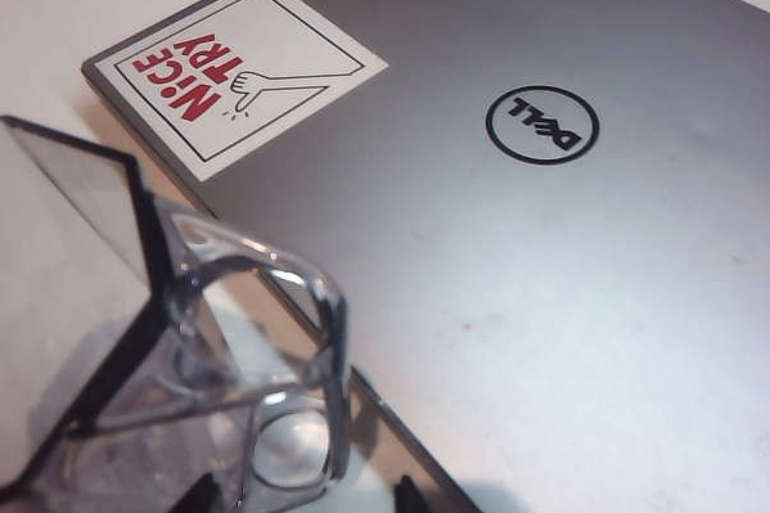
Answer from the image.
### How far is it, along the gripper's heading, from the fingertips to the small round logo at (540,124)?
15 cm

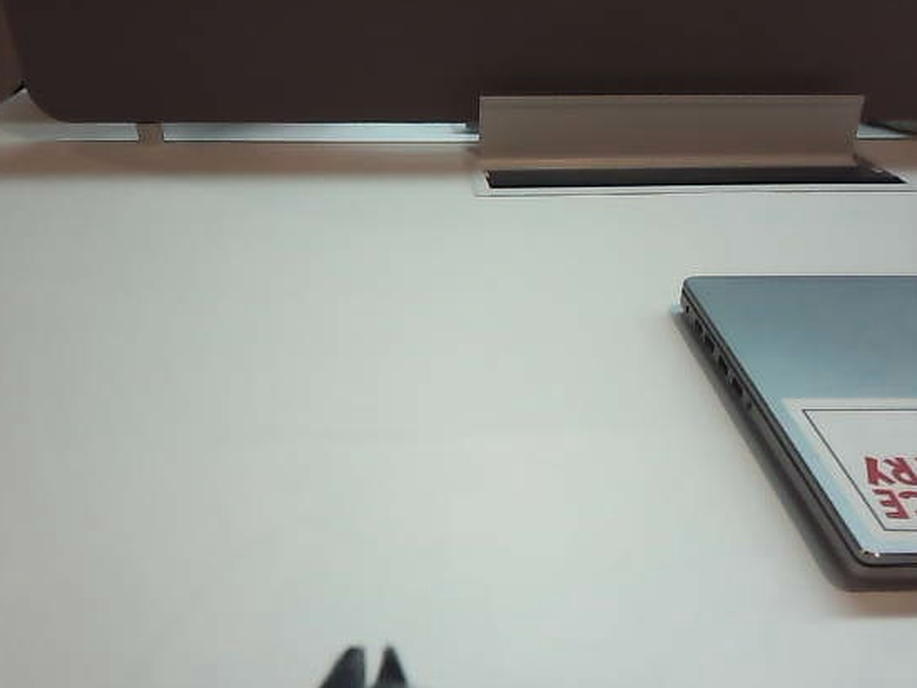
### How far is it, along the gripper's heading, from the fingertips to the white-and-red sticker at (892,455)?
20 cm

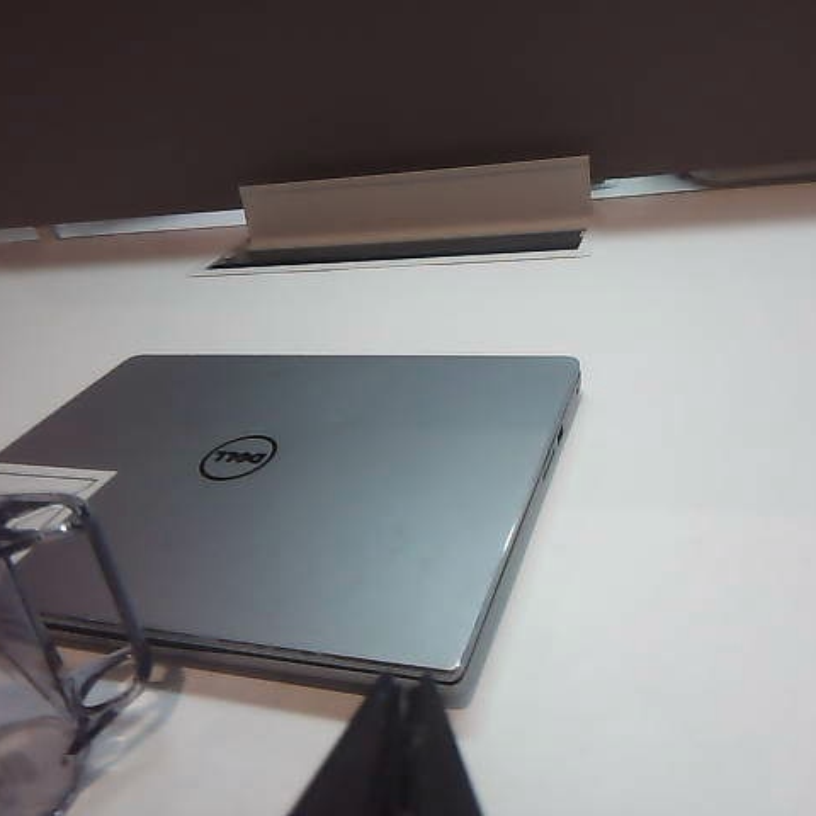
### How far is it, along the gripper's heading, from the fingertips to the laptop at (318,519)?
21 cm

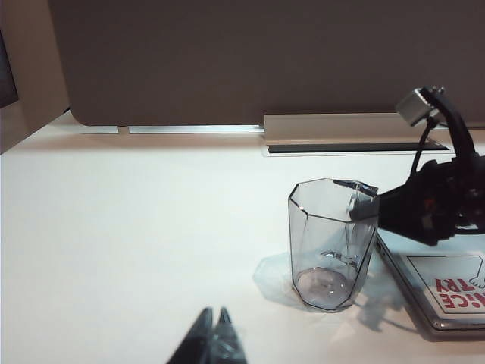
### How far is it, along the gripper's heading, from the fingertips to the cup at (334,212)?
21 cm

